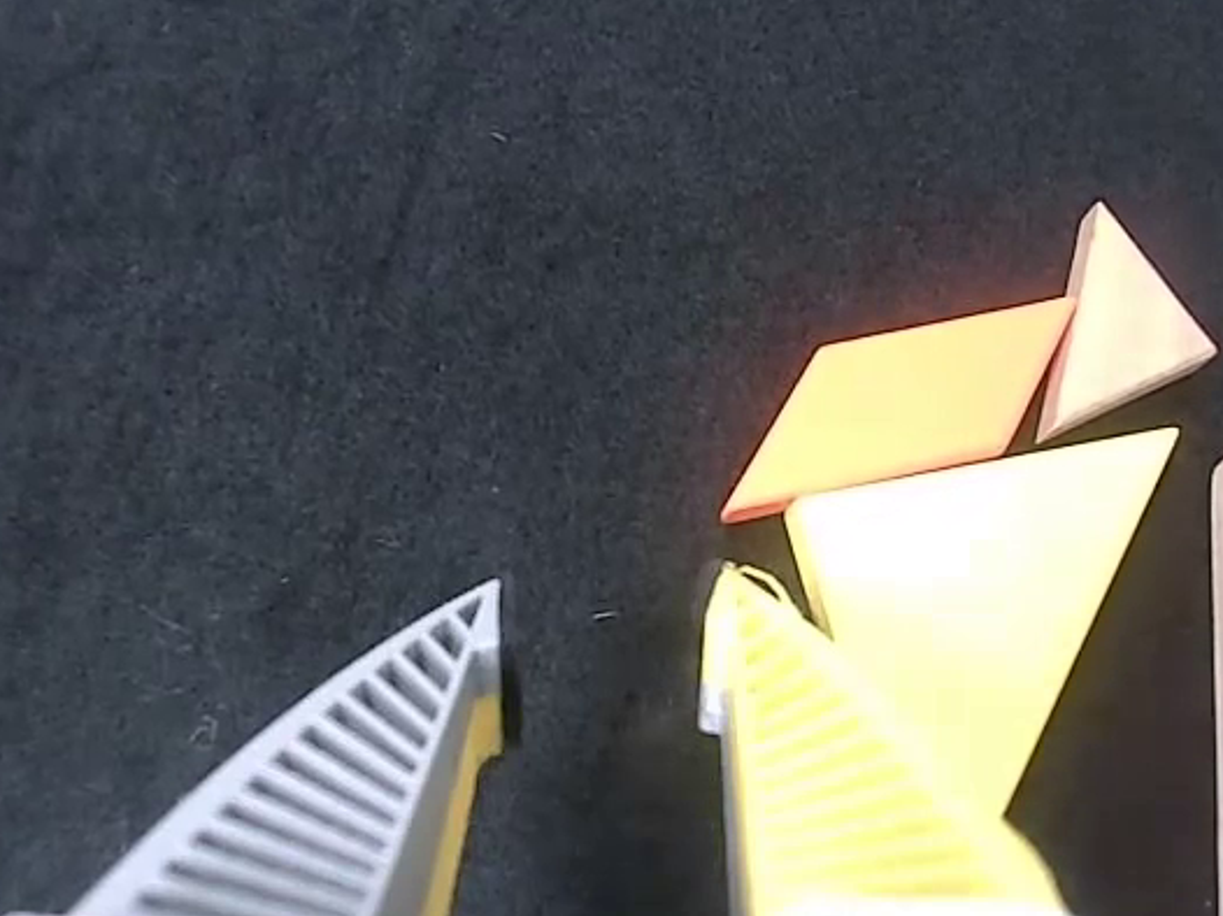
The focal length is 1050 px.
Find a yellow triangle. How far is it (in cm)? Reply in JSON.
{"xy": [961, 580], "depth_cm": 16.9}
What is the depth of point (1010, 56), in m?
0.213
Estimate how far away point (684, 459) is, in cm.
17.9
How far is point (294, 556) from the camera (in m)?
0.171
